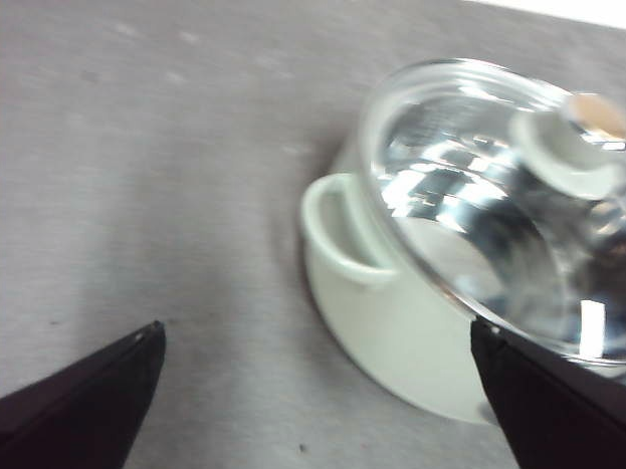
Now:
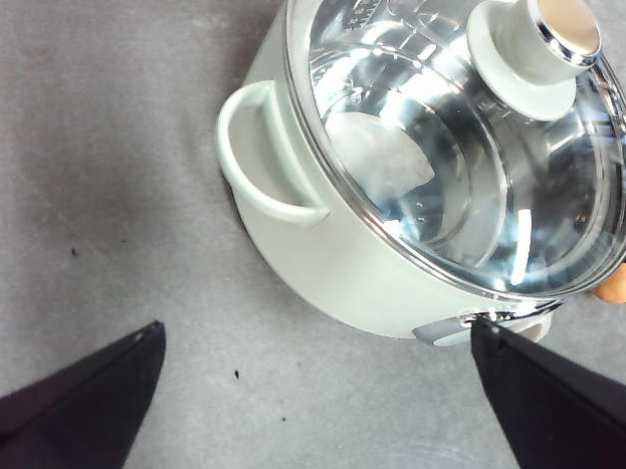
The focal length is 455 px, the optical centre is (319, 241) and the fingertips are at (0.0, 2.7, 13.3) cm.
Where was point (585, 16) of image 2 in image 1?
[616, 119]
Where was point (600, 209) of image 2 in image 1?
out of view
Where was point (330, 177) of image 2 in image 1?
[396, 241]
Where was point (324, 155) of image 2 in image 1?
[388, 221]
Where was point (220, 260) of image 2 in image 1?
[294, 337]
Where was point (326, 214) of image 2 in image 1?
[391, 276]
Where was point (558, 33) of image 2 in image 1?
[593, 129]
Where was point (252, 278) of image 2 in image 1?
[323, 357]
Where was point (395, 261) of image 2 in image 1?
[452, 317]
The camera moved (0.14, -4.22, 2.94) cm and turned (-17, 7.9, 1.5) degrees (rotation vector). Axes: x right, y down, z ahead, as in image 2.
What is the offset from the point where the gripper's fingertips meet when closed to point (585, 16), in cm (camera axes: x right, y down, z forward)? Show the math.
In image 1: (616, 119)
Lens distortion: small
With the camera's turn undone = (616, 119) rotated by (17, -7.9, -1.5) degrees = (560, -34)
Parallax in y = -34 - 16 = -50 px
Pixels from centre = -34 - 241 = -275 px
Depth = (focal length * move down - pixels from centre * move ahead) / parallax = (455 * (-4.22) - (-275) * 2.94) / (-50) = (-1920.1 - (-808.5)) / (-50) = -1111.6 / (-50) = 22.2 cm
Right of the camera = (x - centre x) * depth / focal length = (585 - 319) * 22.2 / 455 = 13.0 cm
Down from the camera = (y - centre y) * depth / focal length = (16 - 241) * 22.2 / 455 = -11.0 cm
From the fingertips = (right, down, depth) - fingertips = (13.0, -11.0, 22.2) - (0.0, 2.7, 13.3) = (13.0, -13.7, 8.9) cm
Would closing now pinch that exact spot? no
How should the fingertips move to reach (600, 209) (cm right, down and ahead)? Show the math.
In image 1: out of view, so can't triangulate
Depth by eye ≈ 28.4 cm
Right of the camera = (x - centre x) * depth / focal length = (600 - 319) * 28.4 / 455 = 17.5 cm
Down from the camera = (y - centre y) * depth / focal length = (209 - 241) * 28.4 / 455 = -2.0 cm
From the fingertips = (right, down, depth) - fingertips = (17.5, -2.0, 28.4) - (0.0, 2.7, 13.3) = (17.5, -4.7, 15.1) cm
Would closing now pinch that exact spot? no
